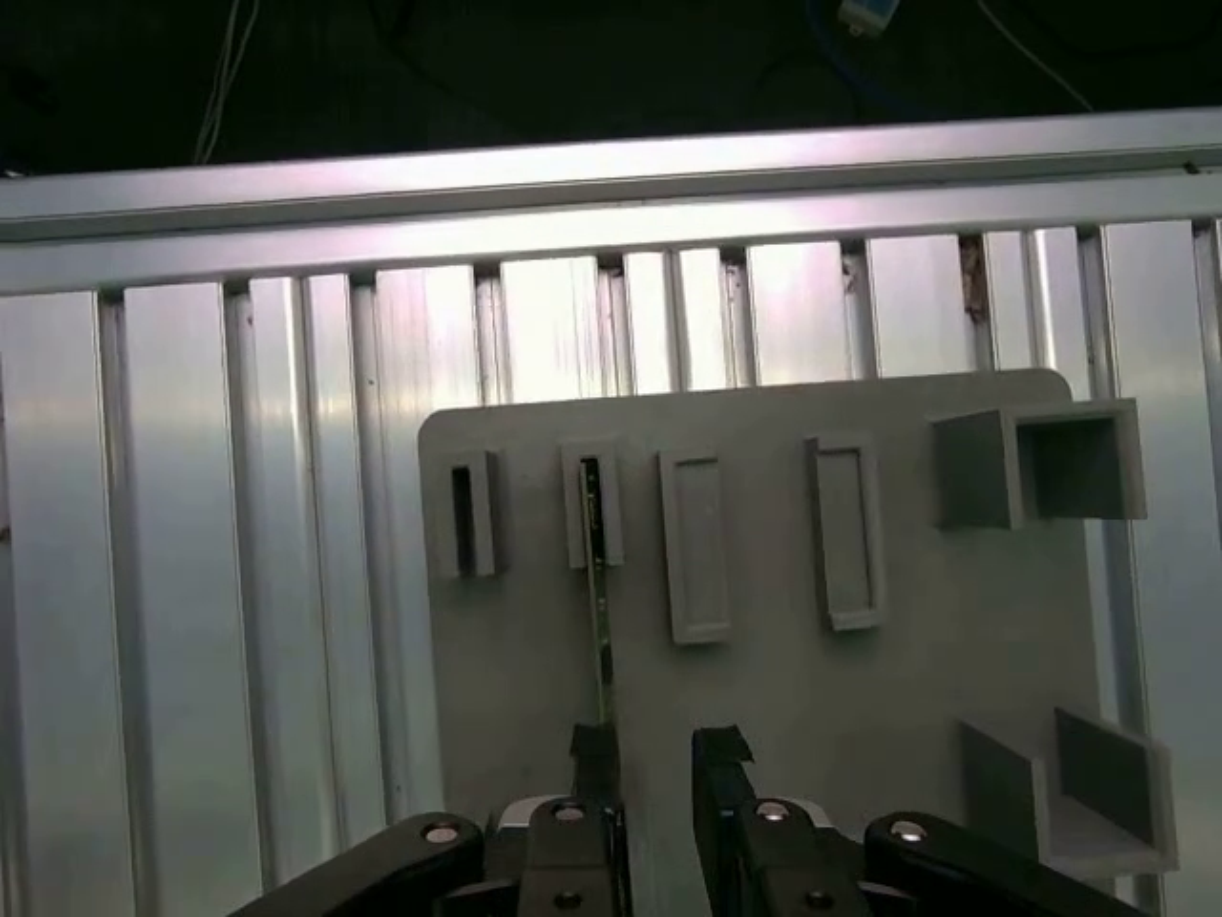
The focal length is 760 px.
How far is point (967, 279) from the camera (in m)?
0.252
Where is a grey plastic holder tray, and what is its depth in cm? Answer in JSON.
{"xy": [898, 658], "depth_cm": 23.4}
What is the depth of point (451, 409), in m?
0.234
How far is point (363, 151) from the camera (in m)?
1.069
